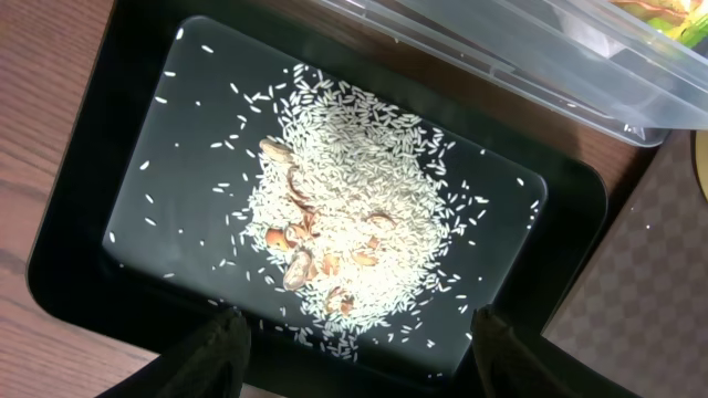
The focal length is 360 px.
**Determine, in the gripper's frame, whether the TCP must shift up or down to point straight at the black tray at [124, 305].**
Go down.

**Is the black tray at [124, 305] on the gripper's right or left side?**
Confirmed: left.

